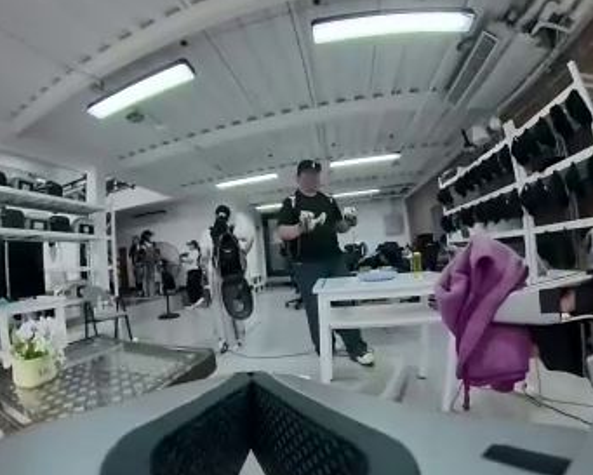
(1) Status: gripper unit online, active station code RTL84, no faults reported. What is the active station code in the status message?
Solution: The active station code is RTL84.
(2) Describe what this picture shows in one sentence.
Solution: A person in a black T-shirt and cap stands by a white table in a bright workshop-like room with shelves, other people in the background and a purple cloth on the right.
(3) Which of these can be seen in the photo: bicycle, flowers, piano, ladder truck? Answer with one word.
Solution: Flowers
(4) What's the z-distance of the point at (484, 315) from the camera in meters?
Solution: 0.22
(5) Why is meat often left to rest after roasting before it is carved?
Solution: Resting helps the meat hold on to its juices when it is cut.
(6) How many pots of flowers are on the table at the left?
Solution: There is one pot of flowers on the table.
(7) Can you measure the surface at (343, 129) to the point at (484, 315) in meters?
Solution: 4.39
